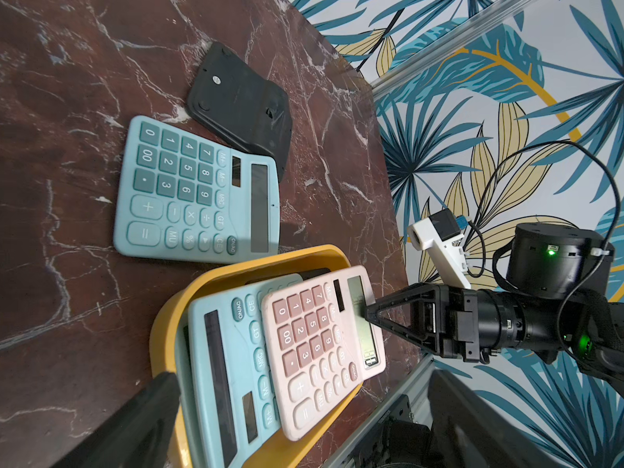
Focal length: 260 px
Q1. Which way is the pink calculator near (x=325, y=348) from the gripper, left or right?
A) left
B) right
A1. B

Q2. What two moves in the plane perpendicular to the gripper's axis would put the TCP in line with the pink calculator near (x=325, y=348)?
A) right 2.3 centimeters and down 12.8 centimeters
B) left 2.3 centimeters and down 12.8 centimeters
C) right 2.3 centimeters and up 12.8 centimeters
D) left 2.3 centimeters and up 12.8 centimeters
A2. A

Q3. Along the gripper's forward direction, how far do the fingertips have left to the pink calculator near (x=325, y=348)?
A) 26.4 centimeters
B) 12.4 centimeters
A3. B

